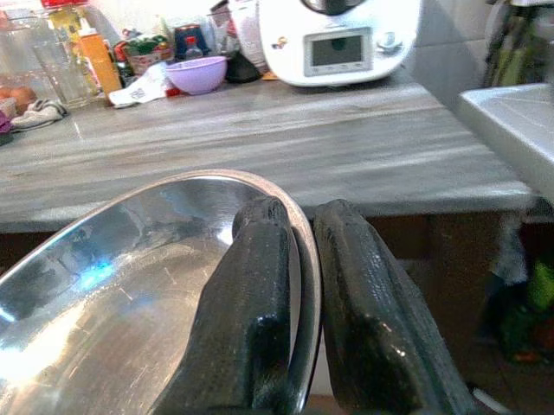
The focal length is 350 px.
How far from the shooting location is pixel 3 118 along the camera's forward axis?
66.0cm

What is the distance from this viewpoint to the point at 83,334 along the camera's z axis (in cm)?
16.6

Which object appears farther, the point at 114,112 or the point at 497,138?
the point at 114,112

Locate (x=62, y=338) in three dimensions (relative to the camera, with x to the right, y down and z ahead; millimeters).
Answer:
(-102, 64, 165)

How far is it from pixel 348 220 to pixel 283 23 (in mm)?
657

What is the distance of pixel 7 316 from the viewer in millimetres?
164

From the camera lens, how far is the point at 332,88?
0.649 metres

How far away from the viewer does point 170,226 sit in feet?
0.590

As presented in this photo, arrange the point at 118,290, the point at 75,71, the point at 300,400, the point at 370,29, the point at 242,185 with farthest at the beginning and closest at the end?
the point at 75,71
the point at 370,29
the point at 118,290
the point at 242,185
the point at 300,400

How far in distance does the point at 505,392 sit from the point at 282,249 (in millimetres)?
1029

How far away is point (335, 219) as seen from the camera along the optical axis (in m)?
0.086

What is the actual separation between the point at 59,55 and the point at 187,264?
2.949 feet

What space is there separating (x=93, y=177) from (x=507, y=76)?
803mm

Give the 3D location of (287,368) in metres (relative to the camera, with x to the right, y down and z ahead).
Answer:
(0.002, 0.032, 0.067)

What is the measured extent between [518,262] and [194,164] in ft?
1.928

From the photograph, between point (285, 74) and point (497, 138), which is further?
point (285, 74)

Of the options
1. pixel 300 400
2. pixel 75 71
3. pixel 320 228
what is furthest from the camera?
pixel 75 71

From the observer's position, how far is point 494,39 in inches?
29.30

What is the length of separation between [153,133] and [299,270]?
522 millimetres

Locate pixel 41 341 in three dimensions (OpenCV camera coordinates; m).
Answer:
(-0.112, 0.065, 0.164)

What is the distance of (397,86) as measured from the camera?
60.5 cm

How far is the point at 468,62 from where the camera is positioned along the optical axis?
2.802 ft

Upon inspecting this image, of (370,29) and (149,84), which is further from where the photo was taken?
(149,84)
